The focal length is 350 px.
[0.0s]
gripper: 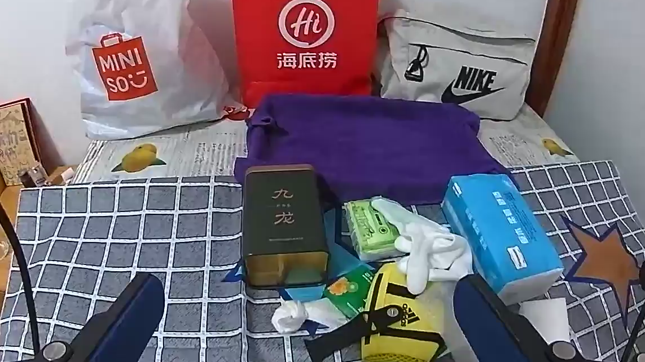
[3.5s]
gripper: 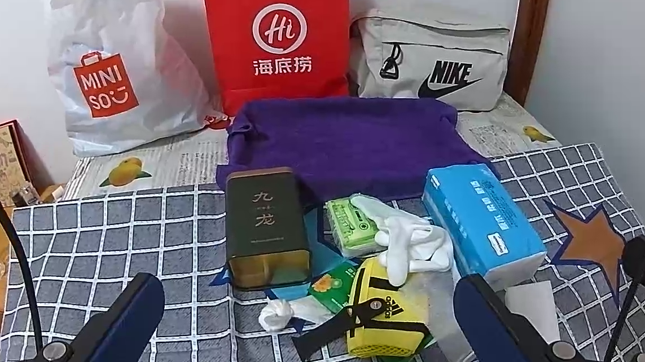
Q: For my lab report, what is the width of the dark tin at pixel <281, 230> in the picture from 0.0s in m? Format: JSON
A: {"answer_m": 0.077}
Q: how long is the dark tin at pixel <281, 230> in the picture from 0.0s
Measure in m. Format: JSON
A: {"answer_m": 0.129}
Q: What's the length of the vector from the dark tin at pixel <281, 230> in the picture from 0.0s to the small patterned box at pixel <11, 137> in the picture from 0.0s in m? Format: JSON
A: {"answer_m": 0.782}
